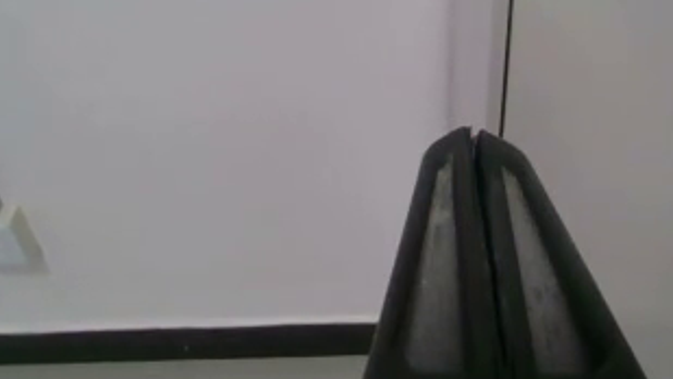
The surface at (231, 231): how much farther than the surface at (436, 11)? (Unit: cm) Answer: Approximately 18.0cm.
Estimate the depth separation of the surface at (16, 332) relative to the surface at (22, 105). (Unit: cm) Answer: Approximately 20.9cm.
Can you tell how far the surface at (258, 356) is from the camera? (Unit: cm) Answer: I'd say 91.2cm.
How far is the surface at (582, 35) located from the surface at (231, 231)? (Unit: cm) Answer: 51.3cm
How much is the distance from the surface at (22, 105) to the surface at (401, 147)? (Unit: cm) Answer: ~35.9cm
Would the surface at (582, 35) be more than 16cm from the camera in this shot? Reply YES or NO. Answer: YES
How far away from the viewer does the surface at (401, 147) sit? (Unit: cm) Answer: The depth is 70.8cm.
